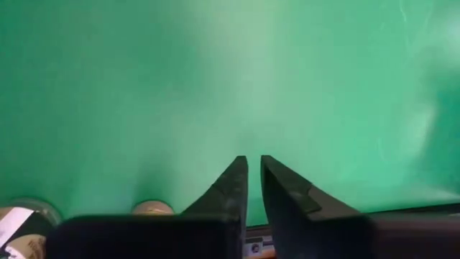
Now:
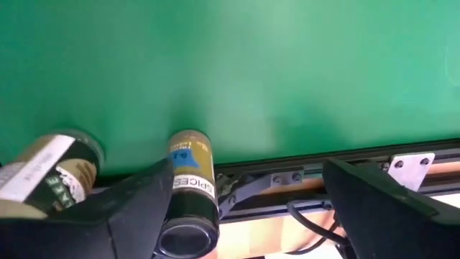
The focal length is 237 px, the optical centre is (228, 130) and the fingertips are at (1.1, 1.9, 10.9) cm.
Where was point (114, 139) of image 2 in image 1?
[76, 209]
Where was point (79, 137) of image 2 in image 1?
[38, 208]
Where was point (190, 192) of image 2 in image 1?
out of view
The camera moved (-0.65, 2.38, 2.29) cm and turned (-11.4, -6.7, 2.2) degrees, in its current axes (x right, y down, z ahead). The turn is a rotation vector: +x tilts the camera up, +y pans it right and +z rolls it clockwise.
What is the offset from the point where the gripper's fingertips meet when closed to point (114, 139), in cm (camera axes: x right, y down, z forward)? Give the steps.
In image 1: (76, 209)
Lens distortion: small
With the camera's turn undone = (76, 209) rotated by (11.4, 6.7, -2.2) degrees = (120, 161)
Disparity in y = 161 − 139 = 22 px
Pixels from centre = 161 − 130 = 31 px
Depth = (focal length × move down − pixels from centre × move ahead) ÷ disparity = (237 × 2.38 − 31 × 2.29) ÷ 22 = (564.06 − 70.99) ÷ 22 = 493.07 ÷ 22 = 22.4 cm
Right of the camera = (x − centre x) × depth ÷ focal length = (114 − 228) × 22.4 ÷ 237 = -10.8 cm
Down from the camera = (y − centre y) × depth ÷ focal length = (139 − 130) × 22.4 ÷ 237 = 0.9 cm
From the fingertips = (right, down, depth) − fingertips = (-10.8, 0.9, 22.4) − (1.1, 1.9, 10.9) = (-11.9, -1.0, 11.5) cm
Would the fingertips close on that exact spot? no
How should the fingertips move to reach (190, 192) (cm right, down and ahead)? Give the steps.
In image 1: out of view, so can't triangulate
Estimated depth ≈ 15.0 cm
Right of the camera = (x − centre x) × depth ÷ focal length = (190 − 228) × 15.0 ÷ 237 = -2.4 cm
Down from the camera = (y − centre y) × depth ÷ focal length = (192 − 130) × 15.0 ÷ 237 = 3.9 cm
From the fingertips = (right, down, depth) − fingertips = (-2.4, 3.9, 15.0) − (1.1, 1.9, 10.9) = (-3.5, 2.0, 4.1) cm
Would the fingertips close on that exact spot? no
